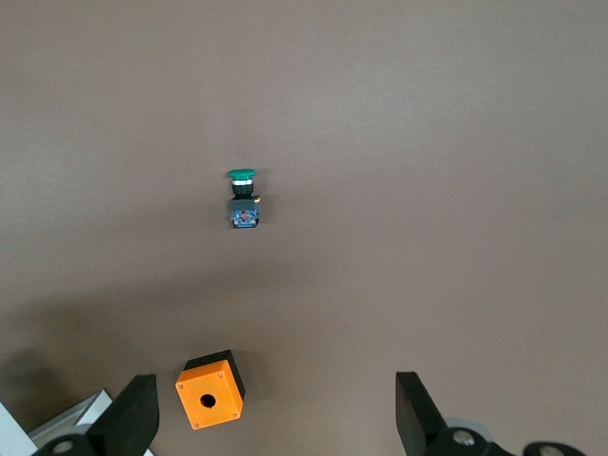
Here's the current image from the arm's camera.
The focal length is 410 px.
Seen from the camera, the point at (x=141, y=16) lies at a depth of 52.5 cm.
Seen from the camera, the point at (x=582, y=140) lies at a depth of 56.2 cm.
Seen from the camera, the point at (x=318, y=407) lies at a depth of 64.1 cm.
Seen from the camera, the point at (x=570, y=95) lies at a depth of 55.0 cm.
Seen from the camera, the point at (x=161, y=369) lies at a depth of 62.4 cm.
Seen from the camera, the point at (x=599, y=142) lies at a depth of 56.3 cm.
